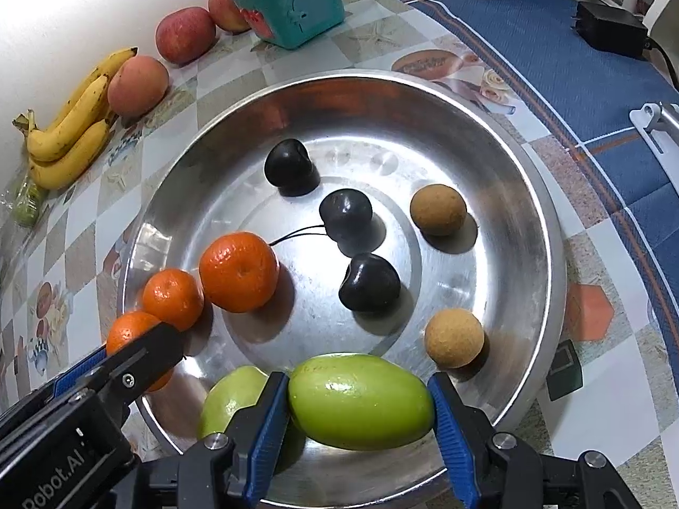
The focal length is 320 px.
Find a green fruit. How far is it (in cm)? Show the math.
Location: (356, 401)
Edge pixels: (290, 401), (432, 401)
Size in pixels = 432 - 290 = 142 px
True size ≈ 4.9 cm
Distance from the camera = focal length · true size / size in pixels = 320 · 4.9 / 142 = 11.0 cm
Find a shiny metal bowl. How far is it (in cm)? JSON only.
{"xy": [388, 135], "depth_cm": 16.8}
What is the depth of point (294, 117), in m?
0.176
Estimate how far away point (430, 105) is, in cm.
14.1
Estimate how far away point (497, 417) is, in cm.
10.4
